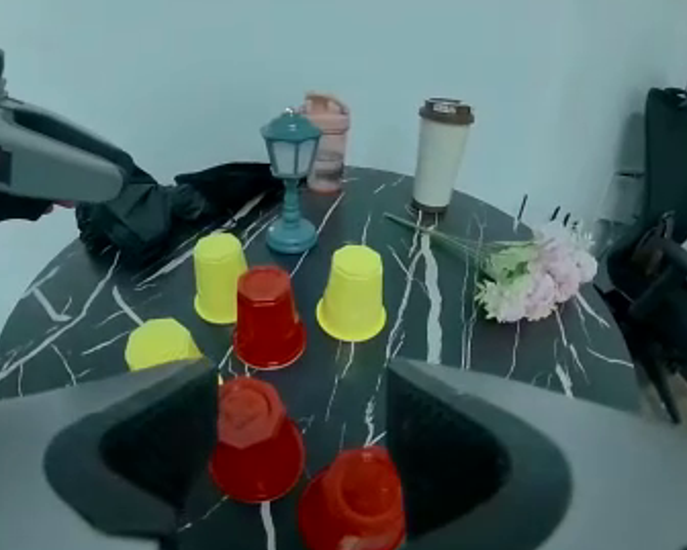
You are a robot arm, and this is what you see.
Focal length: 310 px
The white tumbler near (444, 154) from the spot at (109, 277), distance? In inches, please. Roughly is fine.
21 in
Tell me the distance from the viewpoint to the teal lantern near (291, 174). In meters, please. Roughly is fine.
0.36 m
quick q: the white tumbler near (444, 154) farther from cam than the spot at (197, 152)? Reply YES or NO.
NO
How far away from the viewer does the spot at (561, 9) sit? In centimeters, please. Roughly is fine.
60 cm
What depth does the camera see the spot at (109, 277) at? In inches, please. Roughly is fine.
14 in
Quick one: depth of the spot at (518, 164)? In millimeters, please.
901 mm
